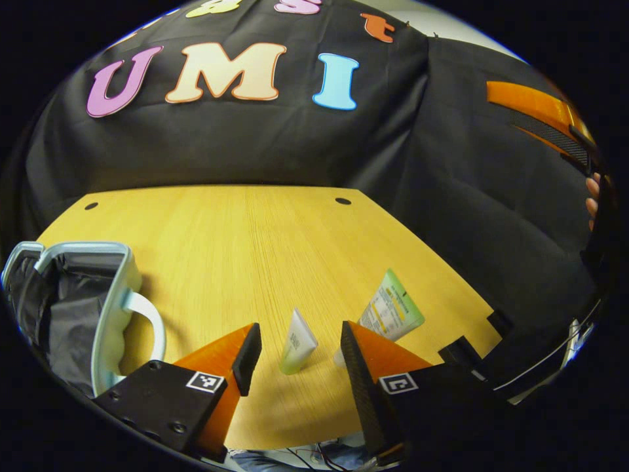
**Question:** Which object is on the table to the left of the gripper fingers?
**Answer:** A pale blue-framed holder with a curved handle and a black lining is to the left of the gripper fingers.

**Question:** What's the straight distance from the wooden table at [253, 242] over to the curved handle at [152, 318]?
**Answer:** 25.4 centimetres

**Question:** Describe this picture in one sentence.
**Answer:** A fisheye view past two black and orange gripper fingers shows two squeeze tubes and a pale blue-framed holder with a handle on a wooden table, with colourful letters on black fabric behind.

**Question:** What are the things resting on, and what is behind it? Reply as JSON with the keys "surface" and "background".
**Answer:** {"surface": "light wooden table", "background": "black fabric with colourful letters"}

